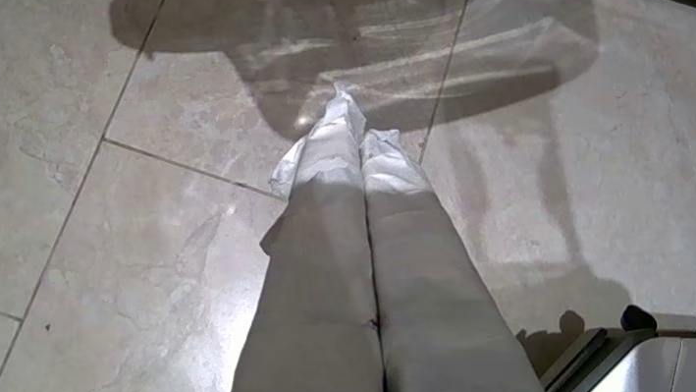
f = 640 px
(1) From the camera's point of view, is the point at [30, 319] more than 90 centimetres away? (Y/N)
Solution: N
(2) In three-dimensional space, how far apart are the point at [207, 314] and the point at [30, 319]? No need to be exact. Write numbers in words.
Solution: eighteen centimetres
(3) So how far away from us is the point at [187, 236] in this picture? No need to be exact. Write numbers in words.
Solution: sixty-seven centimetres
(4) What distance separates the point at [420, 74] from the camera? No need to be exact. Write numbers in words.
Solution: seventy-five centimetres
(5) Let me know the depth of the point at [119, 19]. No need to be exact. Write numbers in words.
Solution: seventy-two centimetres
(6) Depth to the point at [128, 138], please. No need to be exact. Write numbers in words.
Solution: sixty-nine centimetres
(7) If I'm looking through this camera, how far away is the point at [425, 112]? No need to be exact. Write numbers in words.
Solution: seventy-four centimetres
